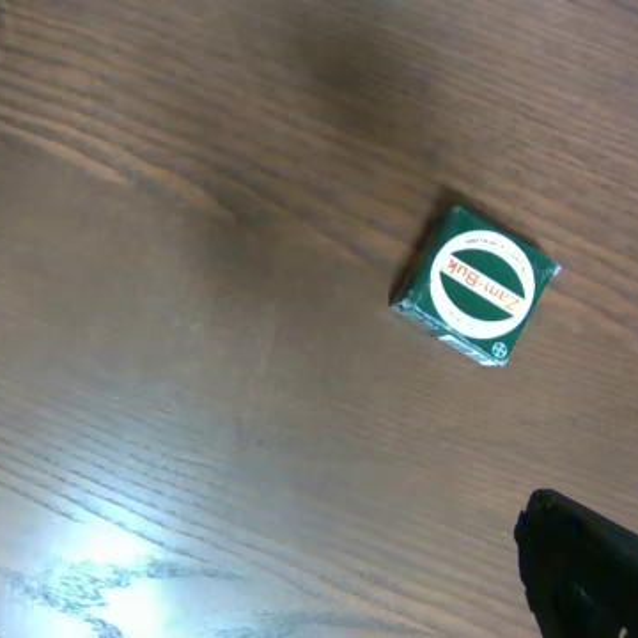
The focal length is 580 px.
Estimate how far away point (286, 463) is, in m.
0.314
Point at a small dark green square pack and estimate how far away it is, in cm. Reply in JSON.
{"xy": [470, 295], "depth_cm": 29.8}
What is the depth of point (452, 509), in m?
0.314
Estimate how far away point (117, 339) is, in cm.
31.6
